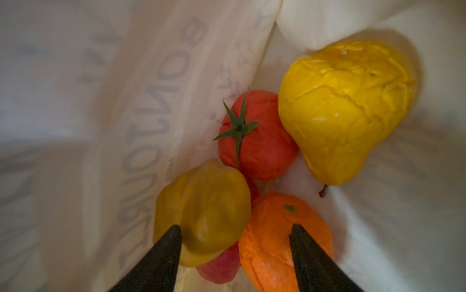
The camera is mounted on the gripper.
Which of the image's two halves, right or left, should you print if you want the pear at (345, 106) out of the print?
Left

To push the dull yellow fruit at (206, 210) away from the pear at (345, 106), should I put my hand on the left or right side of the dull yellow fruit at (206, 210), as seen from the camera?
Right

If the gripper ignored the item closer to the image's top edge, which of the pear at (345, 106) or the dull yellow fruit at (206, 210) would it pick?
The dull yellow fruit

